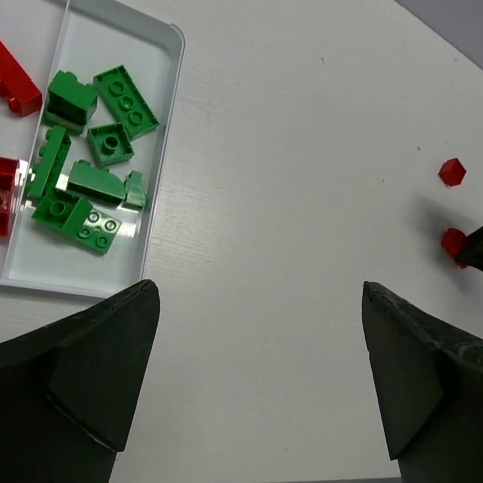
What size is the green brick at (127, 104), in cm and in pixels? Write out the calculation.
Physical size ≈ 6.5 cm
Edges: (106, 71), (144, 132)
Size in pixels = √((144 − 106)² + (132 − 71)²) = 72 px
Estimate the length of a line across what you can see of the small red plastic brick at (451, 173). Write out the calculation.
Physical size ≈ 3.9 cm
Edges: (442, 180), (462, 165)
Size in pixels = √((462 − 442)² + (180 − 165)²) = 25 px
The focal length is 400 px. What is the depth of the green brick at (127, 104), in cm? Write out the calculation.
Distance from the camera = focal length × physical size ÷ size in pixels = 400 × 6.5 ÷ 72 = 36.1 cm
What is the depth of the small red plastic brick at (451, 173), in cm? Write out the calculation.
Distance from the camera = focal length × physical size ÷ size in pixels = 400 × 3.9 ÷ 25 = 62.4 cm
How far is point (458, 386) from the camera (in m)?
0.07
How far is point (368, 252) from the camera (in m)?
0.55
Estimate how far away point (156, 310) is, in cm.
14.8
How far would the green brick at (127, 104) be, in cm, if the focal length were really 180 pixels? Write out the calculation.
Distance from the camera = focal length × physical size ÷ size in pixels = 180 × 6.5 ÷ 72 = 16.2 cm
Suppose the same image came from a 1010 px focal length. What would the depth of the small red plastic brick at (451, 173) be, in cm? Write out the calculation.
Distance from the camera = focal length × physical size ÷ size in pixels = 1010 × 3.9 ÷ 25 = 157.6 cm
